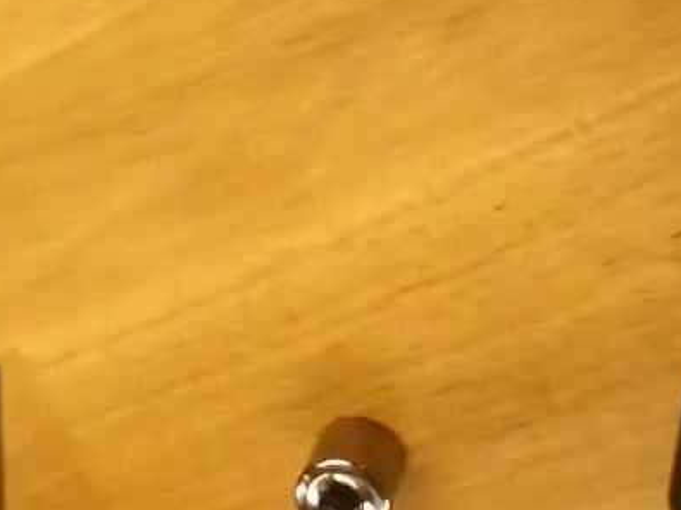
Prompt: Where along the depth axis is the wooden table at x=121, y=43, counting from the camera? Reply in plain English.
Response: I'd say 0.358 metres.

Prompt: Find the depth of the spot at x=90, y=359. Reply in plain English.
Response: Looks like 0.394 metres.

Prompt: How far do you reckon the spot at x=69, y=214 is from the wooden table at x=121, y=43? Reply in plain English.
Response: Roughly 0.056 metres in a straight line.

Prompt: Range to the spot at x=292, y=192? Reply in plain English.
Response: About 0.362 metres from the camera.

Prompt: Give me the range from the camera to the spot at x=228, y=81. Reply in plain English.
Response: I'd estimate 0.355 metres.

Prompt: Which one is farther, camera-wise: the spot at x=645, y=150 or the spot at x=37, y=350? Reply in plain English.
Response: That's the spot at x=37, y=350.

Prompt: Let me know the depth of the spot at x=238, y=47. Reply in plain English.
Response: Its depth is about 0.352 metres.

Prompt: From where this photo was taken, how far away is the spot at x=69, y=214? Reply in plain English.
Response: The camera is 0.379 metres from the spot at x=69, y=214.

